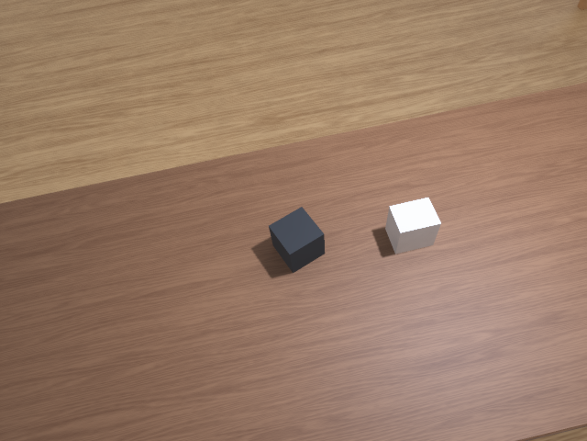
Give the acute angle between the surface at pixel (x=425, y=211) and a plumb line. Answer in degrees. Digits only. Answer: 90
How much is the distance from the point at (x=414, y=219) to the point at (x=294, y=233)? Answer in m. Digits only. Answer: 0.164
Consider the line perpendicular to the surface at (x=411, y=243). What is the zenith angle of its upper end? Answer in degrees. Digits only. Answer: 90
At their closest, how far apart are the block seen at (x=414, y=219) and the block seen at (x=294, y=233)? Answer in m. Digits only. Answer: 0.098
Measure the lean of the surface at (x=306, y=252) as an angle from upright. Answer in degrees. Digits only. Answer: 0
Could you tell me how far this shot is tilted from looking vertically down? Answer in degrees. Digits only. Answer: 33
